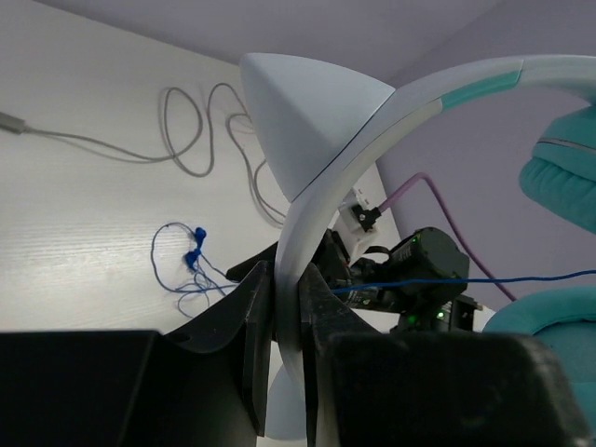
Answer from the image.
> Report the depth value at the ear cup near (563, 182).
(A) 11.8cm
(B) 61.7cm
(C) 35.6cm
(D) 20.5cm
A
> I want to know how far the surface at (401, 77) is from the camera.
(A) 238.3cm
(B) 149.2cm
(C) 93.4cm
C
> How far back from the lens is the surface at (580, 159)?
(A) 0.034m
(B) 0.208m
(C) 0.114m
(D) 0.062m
C
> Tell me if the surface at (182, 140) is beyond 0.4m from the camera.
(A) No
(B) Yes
B
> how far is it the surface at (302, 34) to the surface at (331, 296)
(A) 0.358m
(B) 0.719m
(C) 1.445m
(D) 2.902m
B
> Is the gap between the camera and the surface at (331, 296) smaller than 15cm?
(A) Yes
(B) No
A
